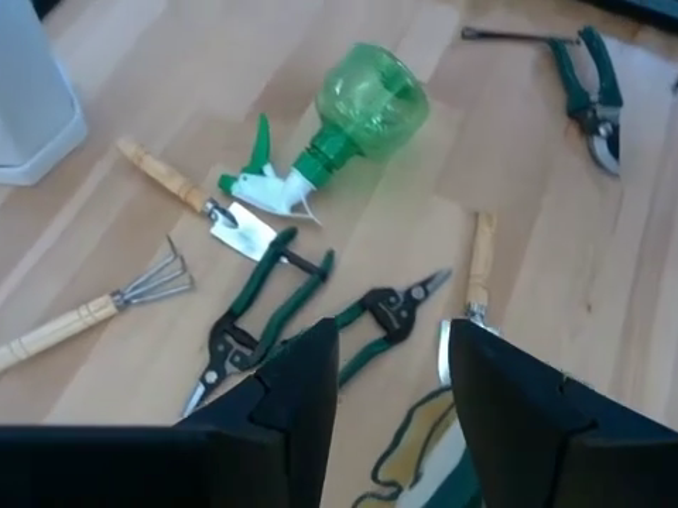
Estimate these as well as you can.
Nudging the wooden-handled rake so it sits nearer the image's vertical centre line means moving it which way, left or right?
=> right
From the wrist camera's view, which side of the wooden-handled rake faces away from the gripper: right or left?
=> left
